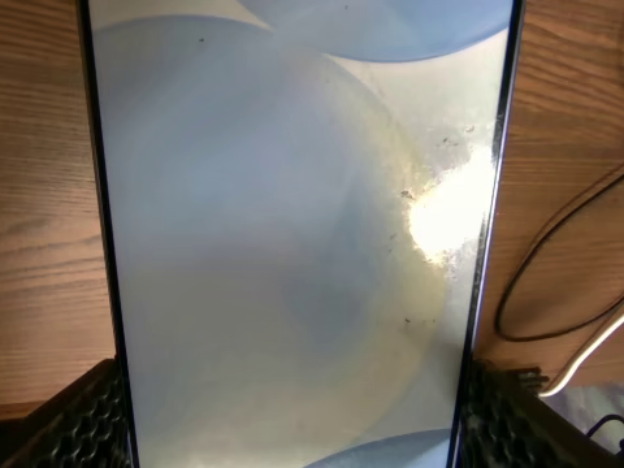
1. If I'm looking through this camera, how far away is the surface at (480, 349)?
Around 49.7 cm.
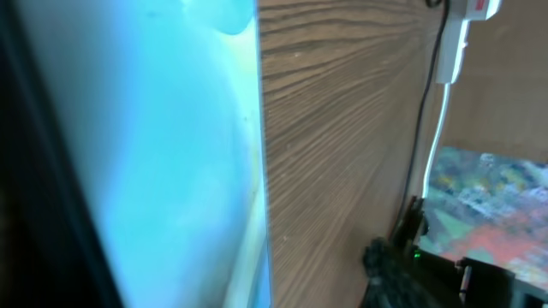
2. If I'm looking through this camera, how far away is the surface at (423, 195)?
Around 58.7 cm.
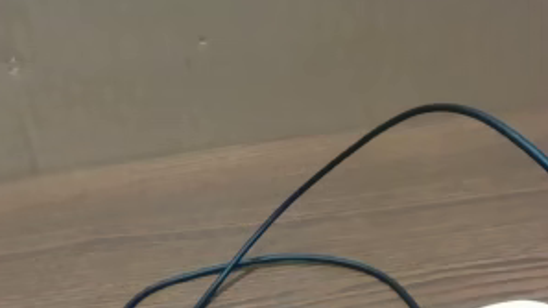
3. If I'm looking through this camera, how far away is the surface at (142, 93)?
Around 60.4 cm.
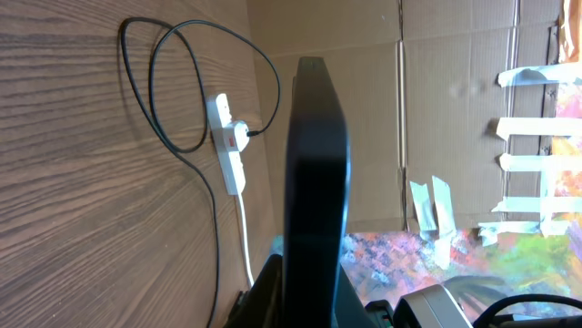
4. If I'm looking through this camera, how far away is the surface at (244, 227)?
Around 67.2 cm.
